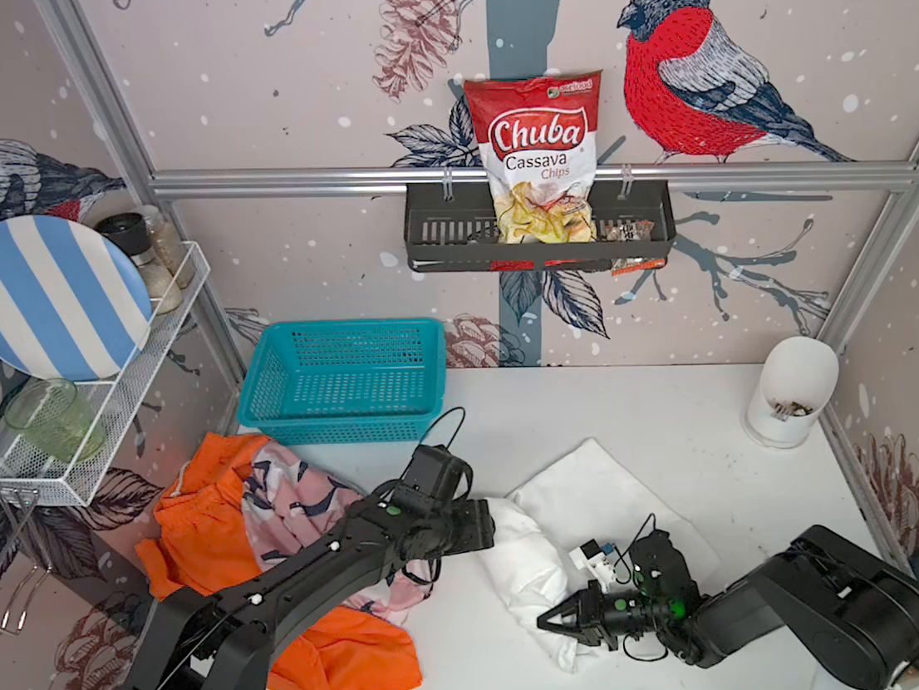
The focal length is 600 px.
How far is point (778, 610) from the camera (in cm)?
54.4
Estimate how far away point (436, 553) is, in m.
0.76
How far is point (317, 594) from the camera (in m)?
0.67
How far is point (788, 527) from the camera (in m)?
1.00
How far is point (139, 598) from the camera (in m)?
0.95
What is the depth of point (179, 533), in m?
0.97
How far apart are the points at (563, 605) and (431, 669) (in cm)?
21.0
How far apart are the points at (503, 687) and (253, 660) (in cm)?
49.6
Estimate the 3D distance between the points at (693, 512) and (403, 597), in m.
0.49
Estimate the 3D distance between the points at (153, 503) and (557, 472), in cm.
67.3
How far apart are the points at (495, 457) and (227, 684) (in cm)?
68.0
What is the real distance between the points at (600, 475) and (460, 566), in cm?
30.9
